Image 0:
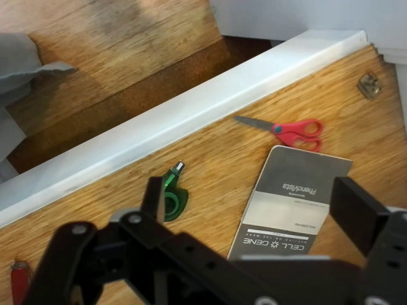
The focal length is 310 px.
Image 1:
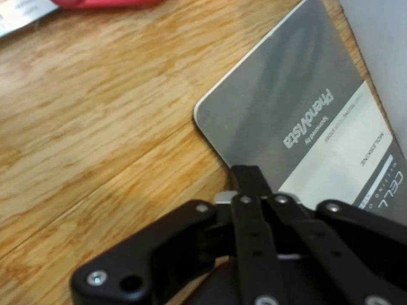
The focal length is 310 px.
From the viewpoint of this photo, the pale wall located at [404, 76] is twenty-four centimetres away.
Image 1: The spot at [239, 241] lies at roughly nine centimetres from the camera.
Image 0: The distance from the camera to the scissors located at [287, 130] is forty-one centimetres.
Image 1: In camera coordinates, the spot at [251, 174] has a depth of sixteen centimetres.
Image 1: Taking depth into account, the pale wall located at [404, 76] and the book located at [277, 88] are eleven centimetres apart.
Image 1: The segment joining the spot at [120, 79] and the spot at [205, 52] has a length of five centimetres.
